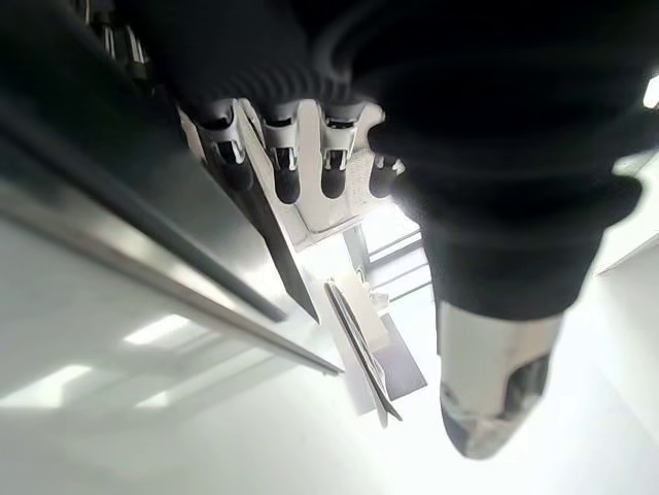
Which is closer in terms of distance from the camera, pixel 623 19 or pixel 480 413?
pixel 623 19

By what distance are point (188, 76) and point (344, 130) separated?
0.258 feet

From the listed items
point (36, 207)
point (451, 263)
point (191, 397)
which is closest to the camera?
point (36, 207)

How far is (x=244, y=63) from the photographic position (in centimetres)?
6.5

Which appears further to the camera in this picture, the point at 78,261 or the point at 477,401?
the point at 477,401

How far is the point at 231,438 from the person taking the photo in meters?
0.102

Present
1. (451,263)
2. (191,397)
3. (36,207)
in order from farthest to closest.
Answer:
(191,397) > (451,263) > (36,207)

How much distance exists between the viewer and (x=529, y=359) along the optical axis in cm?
6.8

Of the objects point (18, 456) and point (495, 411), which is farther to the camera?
point (495, 411)

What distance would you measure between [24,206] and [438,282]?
0.064 metres

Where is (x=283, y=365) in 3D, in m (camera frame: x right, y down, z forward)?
(-0.026, 0.049, 0.156)

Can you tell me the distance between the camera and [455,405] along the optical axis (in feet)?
0.269

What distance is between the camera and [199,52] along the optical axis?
0.208 ft

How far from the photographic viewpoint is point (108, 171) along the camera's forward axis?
0.126ft

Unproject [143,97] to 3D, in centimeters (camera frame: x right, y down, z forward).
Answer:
(-3.7, -3.2, 6.2)

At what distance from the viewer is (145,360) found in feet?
0.244

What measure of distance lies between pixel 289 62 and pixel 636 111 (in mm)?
56

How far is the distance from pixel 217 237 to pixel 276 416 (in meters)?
0.104

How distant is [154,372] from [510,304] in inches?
3.15

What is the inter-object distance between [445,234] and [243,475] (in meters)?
0.100

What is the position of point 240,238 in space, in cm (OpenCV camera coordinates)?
(-2.3, -0.6, 7.7)

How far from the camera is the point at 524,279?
0.188 feet

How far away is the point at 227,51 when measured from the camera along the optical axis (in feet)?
0.204
